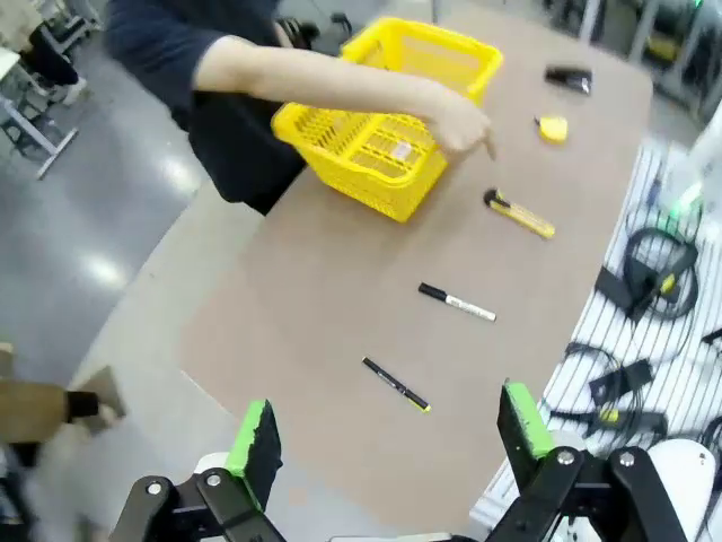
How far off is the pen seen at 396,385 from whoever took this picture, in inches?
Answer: approximately 25.0 inches
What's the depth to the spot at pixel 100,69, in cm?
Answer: approximately 272.0 centimetres
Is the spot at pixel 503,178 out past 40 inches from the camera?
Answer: no
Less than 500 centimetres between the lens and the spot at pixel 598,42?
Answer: yes
